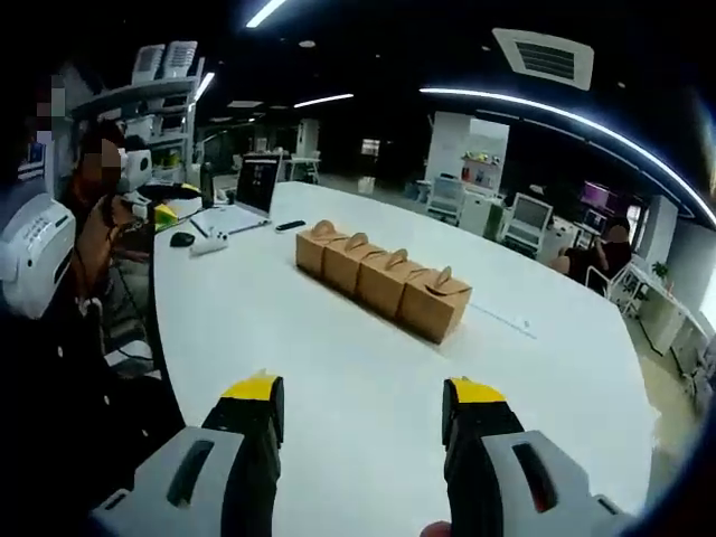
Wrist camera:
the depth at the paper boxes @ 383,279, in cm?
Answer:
42.0
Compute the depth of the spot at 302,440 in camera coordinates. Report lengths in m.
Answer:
0.216
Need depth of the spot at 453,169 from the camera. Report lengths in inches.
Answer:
182.7
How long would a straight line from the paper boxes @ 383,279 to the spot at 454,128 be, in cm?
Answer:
539.5
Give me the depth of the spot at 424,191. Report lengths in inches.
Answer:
146.3
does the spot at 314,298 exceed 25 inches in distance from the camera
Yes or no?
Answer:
No.
